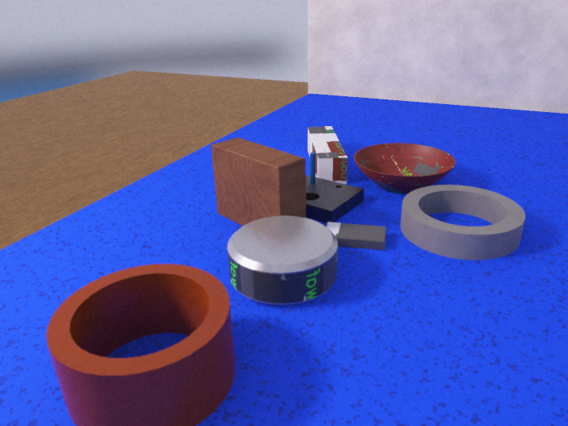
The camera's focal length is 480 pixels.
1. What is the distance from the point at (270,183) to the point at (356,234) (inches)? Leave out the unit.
3.5
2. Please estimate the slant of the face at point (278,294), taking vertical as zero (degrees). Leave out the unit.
0
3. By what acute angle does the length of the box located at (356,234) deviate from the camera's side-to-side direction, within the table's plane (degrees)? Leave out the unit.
13
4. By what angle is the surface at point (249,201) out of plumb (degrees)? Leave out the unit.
0
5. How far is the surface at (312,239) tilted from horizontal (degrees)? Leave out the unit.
0
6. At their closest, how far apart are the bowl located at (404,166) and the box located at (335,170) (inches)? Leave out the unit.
0.3
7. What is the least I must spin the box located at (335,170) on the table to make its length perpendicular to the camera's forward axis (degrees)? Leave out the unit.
87
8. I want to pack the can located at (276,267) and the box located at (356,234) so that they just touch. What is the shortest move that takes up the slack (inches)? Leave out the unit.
0.7
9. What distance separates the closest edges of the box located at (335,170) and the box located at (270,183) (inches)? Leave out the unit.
3.6
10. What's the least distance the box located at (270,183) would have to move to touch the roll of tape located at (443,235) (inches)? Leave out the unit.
3.5
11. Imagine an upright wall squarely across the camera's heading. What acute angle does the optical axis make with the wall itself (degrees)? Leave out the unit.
64
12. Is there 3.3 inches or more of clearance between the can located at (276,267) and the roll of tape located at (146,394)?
Nope
